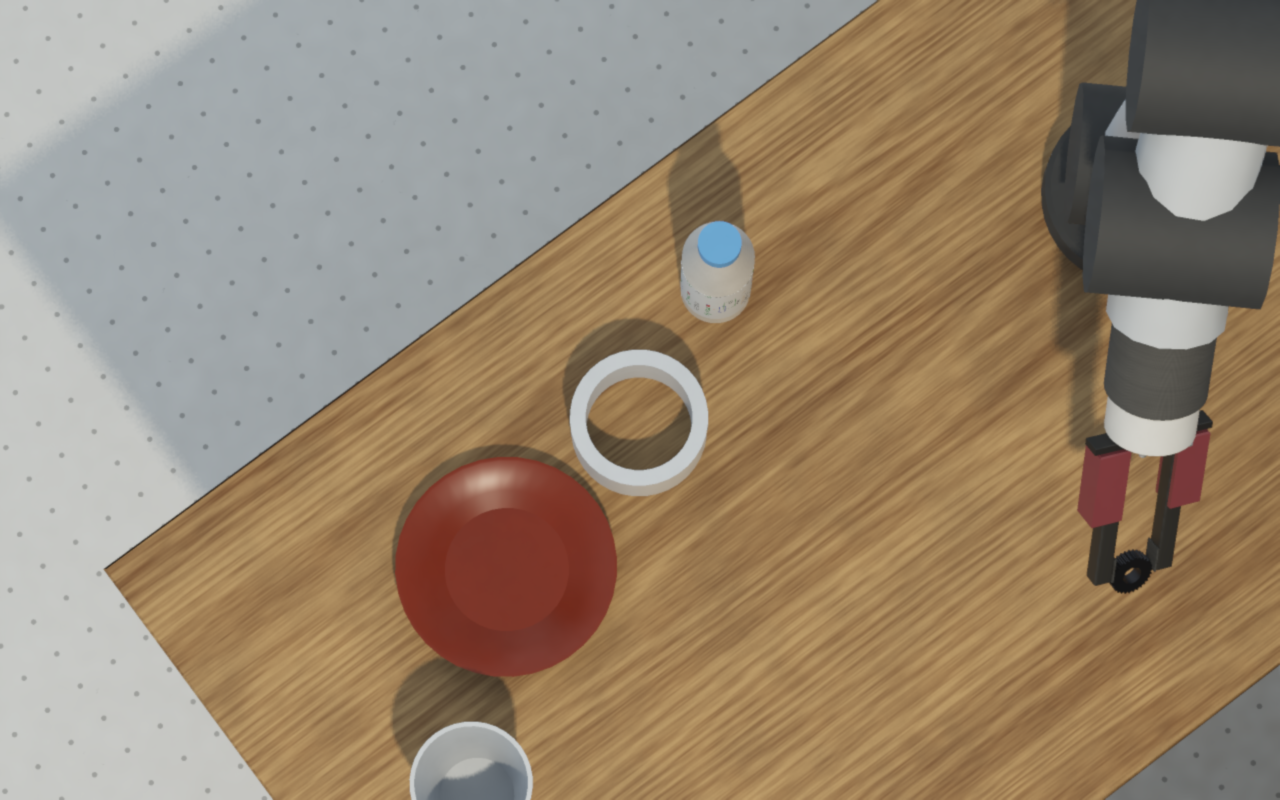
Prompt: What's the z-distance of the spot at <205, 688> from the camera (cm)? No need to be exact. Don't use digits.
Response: Two hundred seventy-nine centimetres

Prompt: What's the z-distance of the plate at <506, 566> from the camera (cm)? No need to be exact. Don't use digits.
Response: Two hundred eighty-one centimetres

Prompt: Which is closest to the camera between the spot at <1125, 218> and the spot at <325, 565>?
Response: The spot at <1125, 218>

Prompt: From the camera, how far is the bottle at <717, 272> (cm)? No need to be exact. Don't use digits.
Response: Two hundred seventy-two centimetres

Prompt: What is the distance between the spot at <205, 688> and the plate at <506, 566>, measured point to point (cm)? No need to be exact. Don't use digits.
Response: Twenty-three centimetres

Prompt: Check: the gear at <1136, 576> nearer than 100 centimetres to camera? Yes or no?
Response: No

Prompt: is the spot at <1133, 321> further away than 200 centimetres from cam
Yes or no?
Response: Yes

